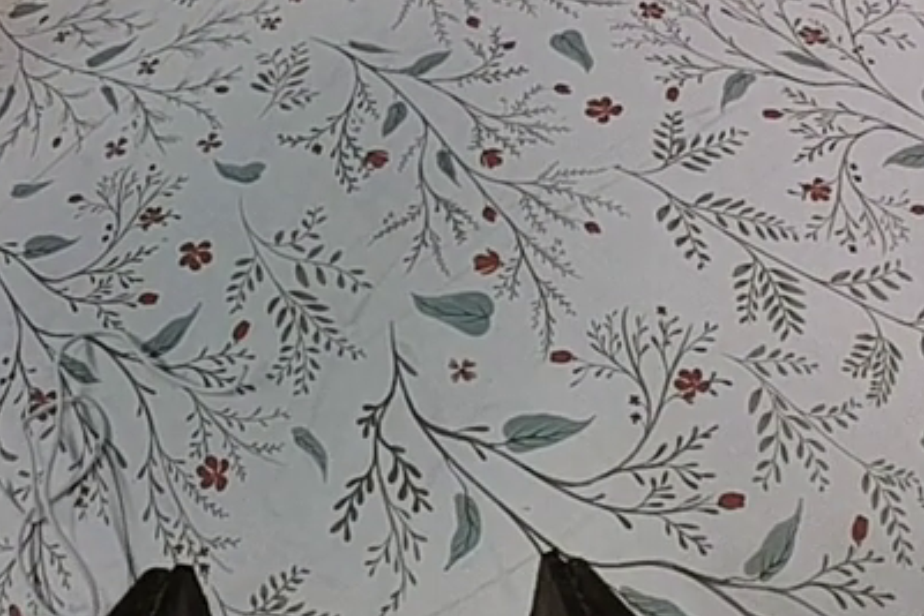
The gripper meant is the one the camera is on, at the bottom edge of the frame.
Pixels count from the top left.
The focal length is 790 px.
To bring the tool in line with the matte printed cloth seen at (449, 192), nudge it right.
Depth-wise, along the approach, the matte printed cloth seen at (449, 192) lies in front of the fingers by 25 centimeters.
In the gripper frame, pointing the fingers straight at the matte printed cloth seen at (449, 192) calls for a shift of 4 centimeters to the right and 6 centimeters down.
